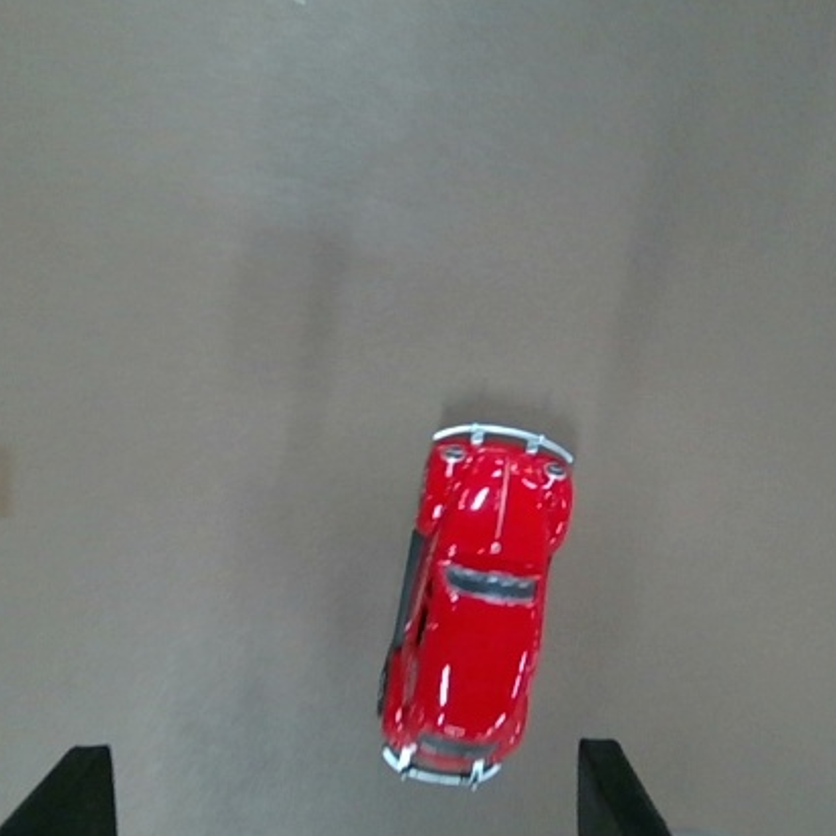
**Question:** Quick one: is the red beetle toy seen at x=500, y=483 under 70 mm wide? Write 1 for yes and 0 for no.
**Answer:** 1

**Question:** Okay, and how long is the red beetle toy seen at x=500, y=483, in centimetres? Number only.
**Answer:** 11.7

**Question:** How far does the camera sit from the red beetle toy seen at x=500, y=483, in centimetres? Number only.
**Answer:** 23.5

